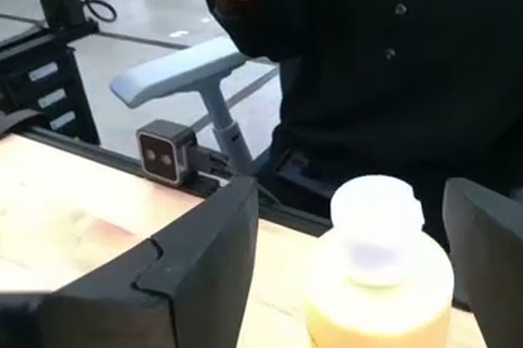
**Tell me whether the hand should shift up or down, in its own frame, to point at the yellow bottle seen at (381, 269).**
down

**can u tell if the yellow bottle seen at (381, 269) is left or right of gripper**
right

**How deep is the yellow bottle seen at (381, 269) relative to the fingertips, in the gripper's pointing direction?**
roughly 2.6 centimeters

